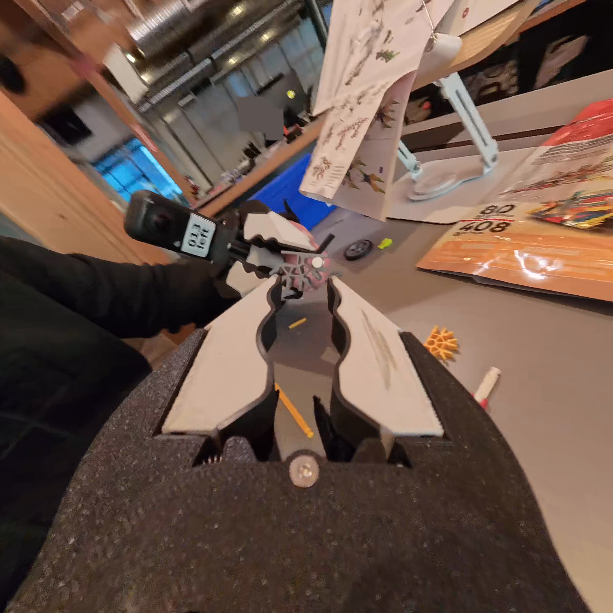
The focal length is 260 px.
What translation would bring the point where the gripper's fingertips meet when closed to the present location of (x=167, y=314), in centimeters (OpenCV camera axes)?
(-24.8, 2.9, 30.5)

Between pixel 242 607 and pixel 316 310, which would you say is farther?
pixel 316 310

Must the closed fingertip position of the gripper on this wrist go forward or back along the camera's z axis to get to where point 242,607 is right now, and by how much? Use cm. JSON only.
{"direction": "back", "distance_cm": 11.6}

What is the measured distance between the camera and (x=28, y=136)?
671mm

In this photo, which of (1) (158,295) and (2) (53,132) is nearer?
(1) (158,295)

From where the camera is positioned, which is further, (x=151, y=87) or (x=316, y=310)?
(x=151, y=87)

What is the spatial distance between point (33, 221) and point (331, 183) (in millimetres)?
860

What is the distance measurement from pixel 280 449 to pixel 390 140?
336 mm

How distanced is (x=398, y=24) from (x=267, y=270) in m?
0.324

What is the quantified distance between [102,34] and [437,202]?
18.259ft

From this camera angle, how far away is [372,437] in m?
0.066

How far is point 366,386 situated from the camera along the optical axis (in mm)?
74

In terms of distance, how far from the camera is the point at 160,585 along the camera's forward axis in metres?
0.038

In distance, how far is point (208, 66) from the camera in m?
4.855

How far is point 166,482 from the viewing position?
5.0 centimetres

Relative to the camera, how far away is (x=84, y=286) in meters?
0.350

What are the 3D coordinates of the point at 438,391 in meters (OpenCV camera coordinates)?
(0.037, 0.024, 0.072)

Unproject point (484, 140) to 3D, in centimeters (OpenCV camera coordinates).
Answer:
(22.5, -21.0, 32.4)

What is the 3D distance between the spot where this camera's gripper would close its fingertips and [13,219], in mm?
951

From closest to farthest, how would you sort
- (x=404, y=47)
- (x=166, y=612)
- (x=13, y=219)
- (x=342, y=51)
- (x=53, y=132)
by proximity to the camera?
1. (x=166, y=612)
2. (x=404, y=47)
3. (x=342, y=51)
4. (x=13, y=219)
5. (x=53, y=132)

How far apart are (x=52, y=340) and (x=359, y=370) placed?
332 mm

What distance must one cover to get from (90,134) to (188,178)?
70.37 inches

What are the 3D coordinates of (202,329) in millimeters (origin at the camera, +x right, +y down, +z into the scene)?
(-38, 9, 94)

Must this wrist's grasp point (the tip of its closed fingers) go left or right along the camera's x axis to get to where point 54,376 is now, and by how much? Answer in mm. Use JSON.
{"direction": "left", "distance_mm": 244}

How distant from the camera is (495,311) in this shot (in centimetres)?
21.3

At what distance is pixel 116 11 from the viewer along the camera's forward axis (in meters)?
3.427

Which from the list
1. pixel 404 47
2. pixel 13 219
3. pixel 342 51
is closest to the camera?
pixel 404 47
